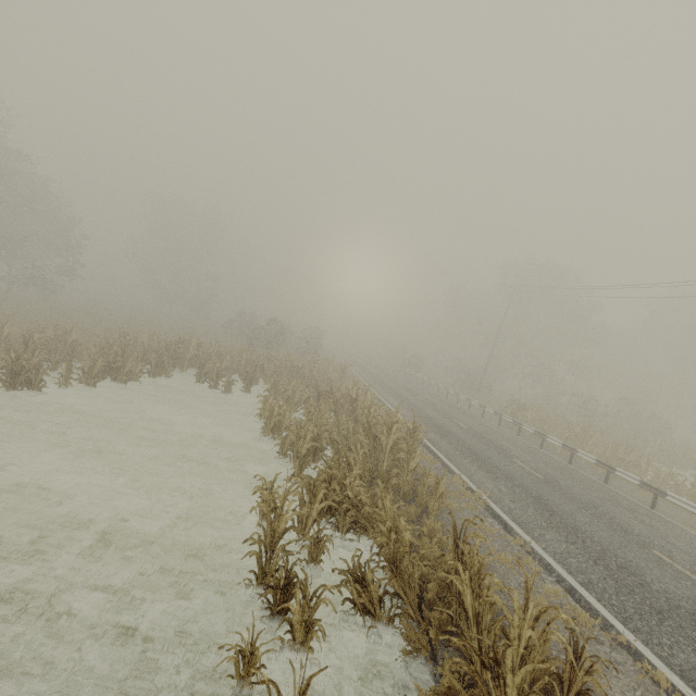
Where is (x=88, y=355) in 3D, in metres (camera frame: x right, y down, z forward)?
(-10.81, 0.29, 14.50)

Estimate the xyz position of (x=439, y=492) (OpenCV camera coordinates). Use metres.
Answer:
(2.26, 3.54, 8.55)

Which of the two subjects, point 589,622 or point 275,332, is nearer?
point 589,622

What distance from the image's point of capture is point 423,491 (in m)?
9.17

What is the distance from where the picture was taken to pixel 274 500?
6.62m

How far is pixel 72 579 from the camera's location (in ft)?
19.0

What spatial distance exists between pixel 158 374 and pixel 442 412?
1615 cm

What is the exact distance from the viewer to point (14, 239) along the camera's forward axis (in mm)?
27938

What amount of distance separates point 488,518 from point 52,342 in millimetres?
19657

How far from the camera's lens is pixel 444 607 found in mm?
5242

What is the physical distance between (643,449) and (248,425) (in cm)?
2694

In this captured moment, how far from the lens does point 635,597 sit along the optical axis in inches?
273

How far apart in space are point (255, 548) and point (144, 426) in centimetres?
748

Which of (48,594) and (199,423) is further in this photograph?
(199,423)

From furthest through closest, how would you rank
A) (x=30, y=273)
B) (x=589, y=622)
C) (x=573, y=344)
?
(x=573, y=344) → (x=30, y=273) → (x=589, y=622)

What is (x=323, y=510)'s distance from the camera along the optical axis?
8.05 meters

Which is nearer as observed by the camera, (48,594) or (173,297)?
(48,594)

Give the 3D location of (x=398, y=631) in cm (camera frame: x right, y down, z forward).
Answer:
(83, 467, 574)

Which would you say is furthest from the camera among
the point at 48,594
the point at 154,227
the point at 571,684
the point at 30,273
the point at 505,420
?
the point at 154,227

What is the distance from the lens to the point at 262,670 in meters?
4.98
